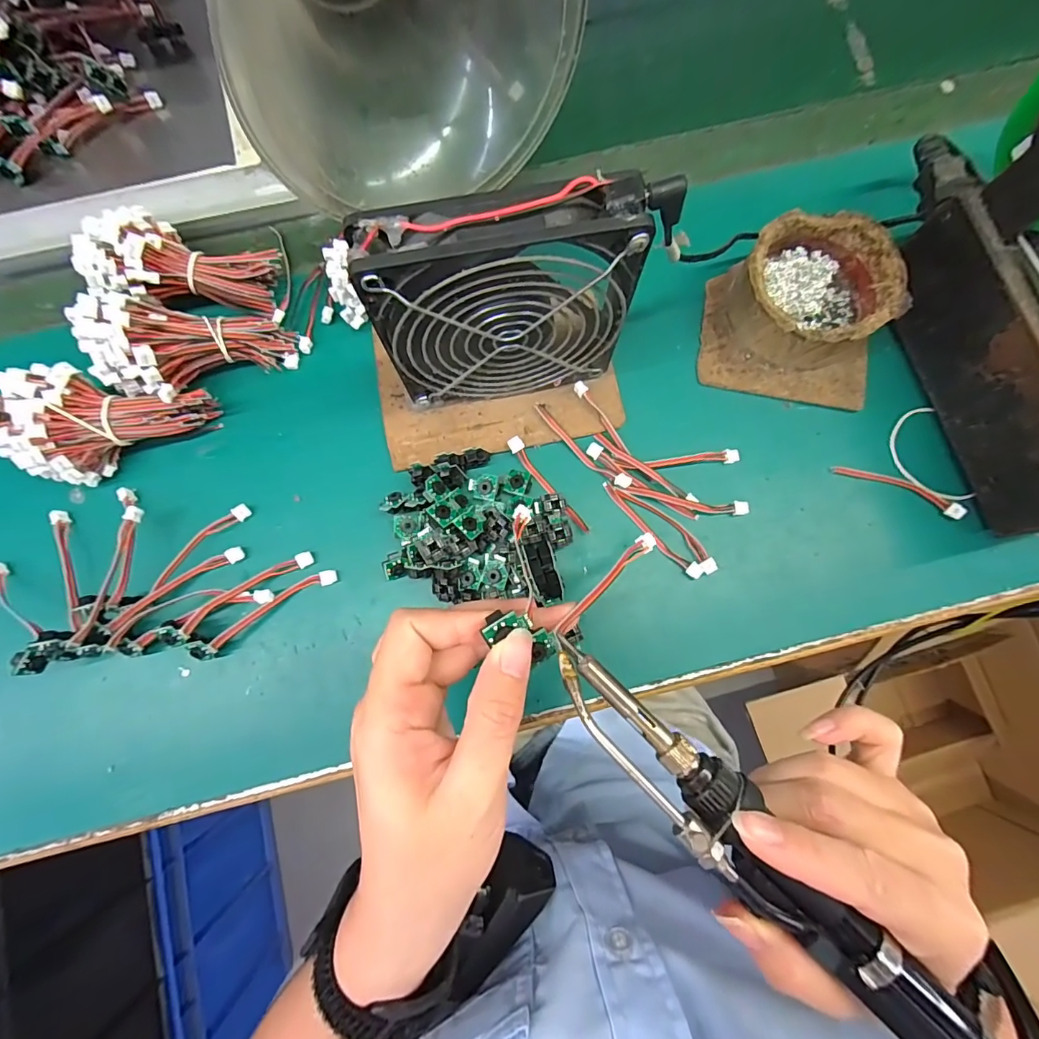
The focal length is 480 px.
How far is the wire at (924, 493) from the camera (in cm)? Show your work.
Edge pixels: (841, 466), (966, 515)
Physical span ≈ 8.0 cm
Span in pixels = sqrt((966 - 841)^2 + (515 - 466)^2) = 134 px
Distance = focal length * physical span / span in pixels = 480 * 8.0 / 134 = 28.7 cm
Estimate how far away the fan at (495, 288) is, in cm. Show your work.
Edge pixels: (348, 273), (680, 217)
Physical span ≈ 16.6 cm
Span in pixels = sqrt((680 - 348)^2 + (273 - 217)^2) = 337 px
Distance = focal length * physical span / span in pixels = 480 * 16.6 / 337 = 23.6 cm
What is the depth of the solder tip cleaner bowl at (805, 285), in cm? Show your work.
Edge pixels: (723, 300), (910, 300)
Physical span ≈ 11.2 cm
Span in pixels = 910 - 723 = 187 px
Distance = focal length * physical span / span in pixels = 480 * 11.2 / 187 = 28.7 cm
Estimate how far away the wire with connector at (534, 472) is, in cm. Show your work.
Edge pixels: (512, 437), (586, 533)
Physical span ≈ 7.2 cm
Span in pixels = sqrt((586 - 512)^2 + (533 - 437)^2) = 121 px
Distance = focal length * physical span / span in pixels = 480 * 7.2 / 121 = 28.6 cm
